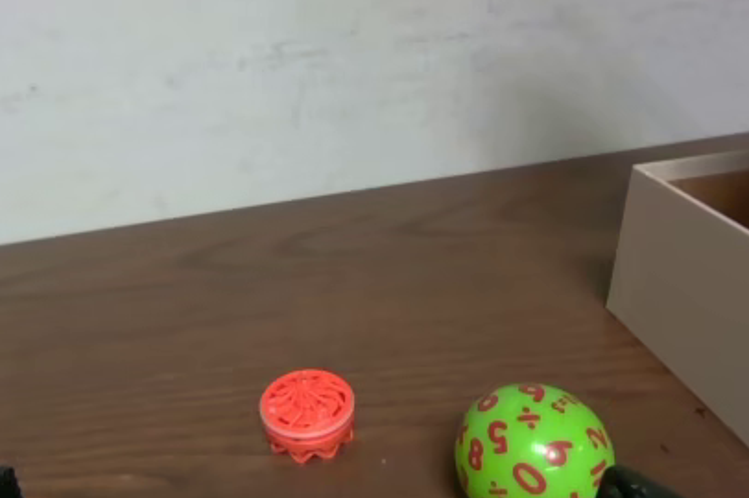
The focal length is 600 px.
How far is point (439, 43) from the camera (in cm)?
55.0
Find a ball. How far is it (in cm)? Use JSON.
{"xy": [535, 452], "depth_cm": 23.5}
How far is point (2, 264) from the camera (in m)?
0.560
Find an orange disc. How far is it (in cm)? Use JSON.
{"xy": [305, 404], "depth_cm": 32.1}
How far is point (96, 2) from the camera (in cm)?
50.0
